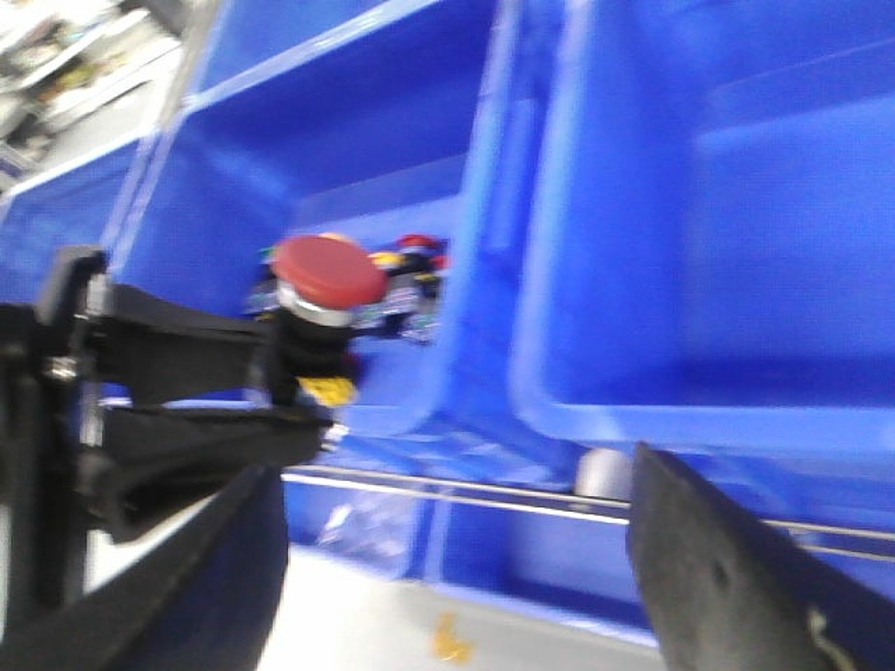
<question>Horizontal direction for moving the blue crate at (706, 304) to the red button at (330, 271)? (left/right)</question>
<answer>left</answer>
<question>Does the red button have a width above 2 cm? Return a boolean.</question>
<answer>true</answer>
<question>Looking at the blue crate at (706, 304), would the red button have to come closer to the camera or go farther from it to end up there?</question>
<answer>farther</answer>
